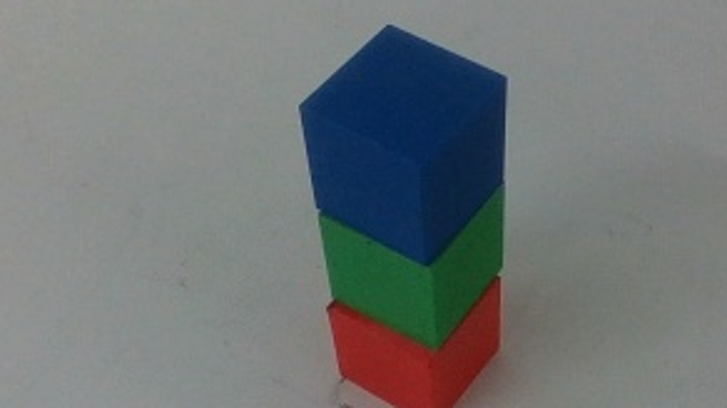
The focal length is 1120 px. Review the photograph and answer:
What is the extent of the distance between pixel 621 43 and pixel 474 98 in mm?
265

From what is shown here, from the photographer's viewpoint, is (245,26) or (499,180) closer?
(499,180)

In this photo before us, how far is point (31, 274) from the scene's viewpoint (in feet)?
1.744

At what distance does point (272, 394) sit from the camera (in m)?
0.479

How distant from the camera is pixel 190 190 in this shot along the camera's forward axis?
0.559 metres

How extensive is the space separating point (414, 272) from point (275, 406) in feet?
0.382

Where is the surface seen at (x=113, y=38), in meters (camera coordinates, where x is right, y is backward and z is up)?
(-0.136, -0.633, 0.090)

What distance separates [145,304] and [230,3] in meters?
0.206

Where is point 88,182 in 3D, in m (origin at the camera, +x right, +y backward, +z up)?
(-0.135, -0.566, 0.010)

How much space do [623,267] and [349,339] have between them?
0.457ft

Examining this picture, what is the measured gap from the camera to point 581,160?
55.5 centimetres

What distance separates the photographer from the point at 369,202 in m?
0.382

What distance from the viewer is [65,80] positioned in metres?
0.614

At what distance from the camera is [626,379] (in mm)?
472

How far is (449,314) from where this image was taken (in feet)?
1.377

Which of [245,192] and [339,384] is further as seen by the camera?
[245,192]

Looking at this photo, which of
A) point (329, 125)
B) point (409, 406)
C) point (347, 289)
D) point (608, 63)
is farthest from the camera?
point (608, 63)

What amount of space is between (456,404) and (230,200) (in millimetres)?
158

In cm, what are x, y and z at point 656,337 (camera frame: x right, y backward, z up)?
(12.8, -48.5, -5.8)

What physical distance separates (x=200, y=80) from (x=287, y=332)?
170 mm

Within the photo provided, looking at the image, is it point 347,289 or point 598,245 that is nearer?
point 347,289

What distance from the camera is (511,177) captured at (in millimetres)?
551

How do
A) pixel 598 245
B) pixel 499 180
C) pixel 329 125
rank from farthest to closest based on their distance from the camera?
pixel 598 245, pixel 499 180, pixel 329 125
